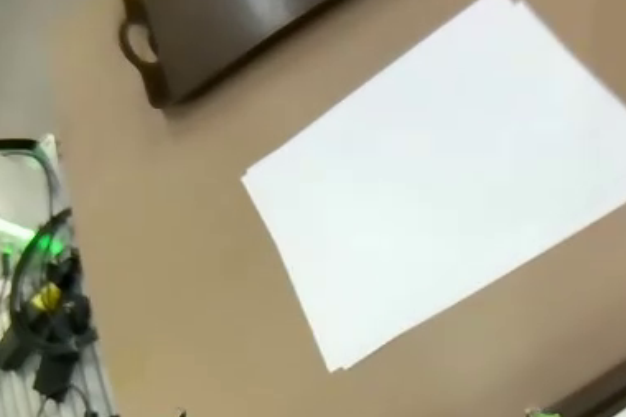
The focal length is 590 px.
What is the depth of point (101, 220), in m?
0.593
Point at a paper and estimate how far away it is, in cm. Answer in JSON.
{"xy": [486, 145], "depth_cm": 45.5}
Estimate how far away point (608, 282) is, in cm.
38.7
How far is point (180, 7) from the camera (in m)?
0.659
